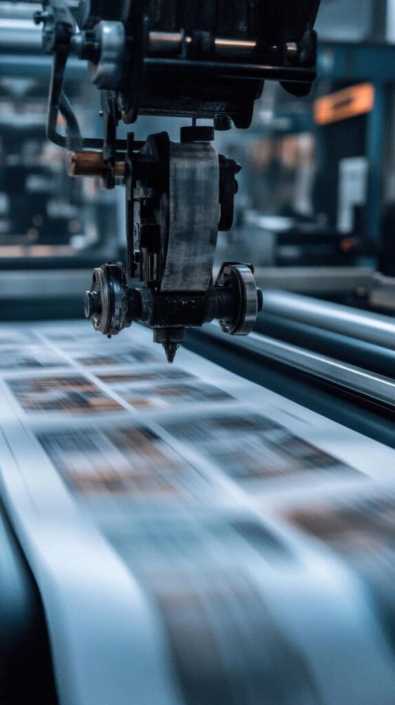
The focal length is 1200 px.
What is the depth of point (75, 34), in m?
1.00
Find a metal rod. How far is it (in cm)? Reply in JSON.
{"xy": [234, 69], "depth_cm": 101.1}
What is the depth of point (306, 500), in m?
1.02
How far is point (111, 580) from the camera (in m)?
0.88
